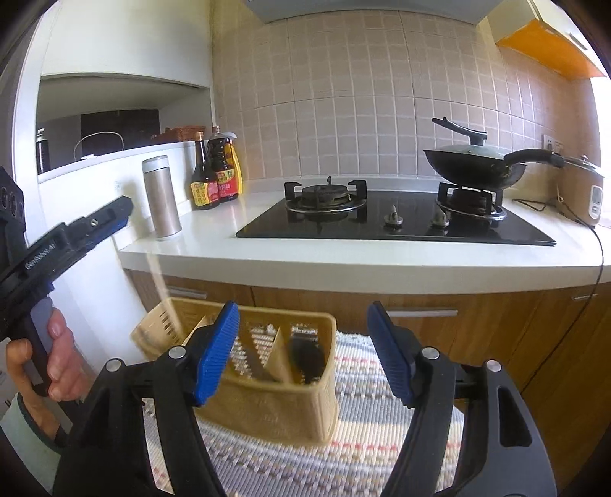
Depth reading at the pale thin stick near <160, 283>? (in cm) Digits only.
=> 47.2
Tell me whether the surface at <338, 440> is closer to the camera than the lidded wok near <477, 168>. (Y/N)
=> Y
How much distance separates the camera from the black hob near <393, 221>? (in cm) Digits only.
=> 42.3
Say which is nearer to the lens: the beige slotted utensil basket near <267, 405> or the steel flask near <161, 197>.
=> beige slotted utensil basket
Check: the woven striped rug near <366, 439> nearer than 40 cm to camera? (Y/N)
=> Y
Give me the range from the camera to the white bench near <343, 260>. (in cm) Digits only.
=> 34.0
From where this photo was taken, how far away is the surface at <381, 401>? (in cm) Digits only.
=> 22.7
